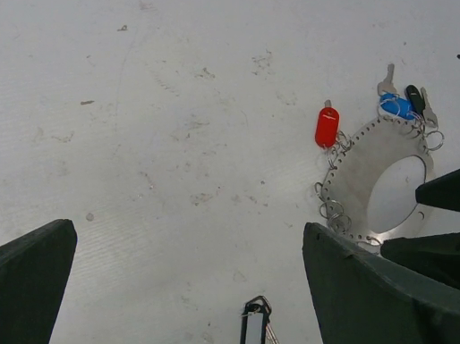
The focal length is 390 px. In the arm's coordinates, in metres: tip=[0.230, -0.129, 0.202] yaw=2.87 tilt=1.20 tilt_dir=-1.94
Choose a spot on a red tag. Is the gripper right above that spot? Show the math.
Red tag: pixel (327, 123)
Spot straight below the gripper: (140, 270)
Offset right in the image ~ 0.191 m
Offset up in the image ~ 0.159 m
Image right, in the arm's axes = (cos(yaw), sin(yaw)) = (cos(2.87), sin(2.87)) = (-0.963, 0.268)
Image up, in the arm's axes = (-sin(yaw), cos(yaw)) = (-0.268, -0.963)
Move = offset right * image right + offset up * image up = 0.191 * (-0.963, 0.268) + 0.159 * (-0.268, -0.963) = (-0.227, -0.102) m
New position = tip + move = (0.230, -0.129) + (-0.227, -0.102) = (0.003, -0.231) m
Distance to move = sqrt((-0.227)**2 + (-0.102)**2) = 0.249 m
Lined up (within 0.02 m)? 0.249 >= 0.02, so no
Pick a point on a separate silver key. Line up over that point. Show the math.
Separate silver key: pixel (386, 88)
Spot straight below the gripper: (140, 270)
Offset right in the image ~ 0.275 m
Offset up in the image ~ 0.217 m
Image right, in the arm's axes = (cos(yaw), sin(yaw)) = (cos(2.87), sin(2.87)) = (-0.963, 0.268)
Image up, in the arm's axes = (-sin(yaw), cos(yaw)) = (-0.268, -0.963)
Move = offset right * image right + offset up * image up = 0.275 * (-0.963, 0.268) + 0.217 * (-0.268, -0.963) = (-0.323, -0.135) m
New position = tip + move = (0.230, -0.129) + (-0.323, -0.135) = (-0.093, -0.264) m
Distance to move = sqrt((-0.323)**2 + (-0.135)**2) = 0.350 m
Lined up already (within 0.02 m)? 0.350 >= 0.02, so no
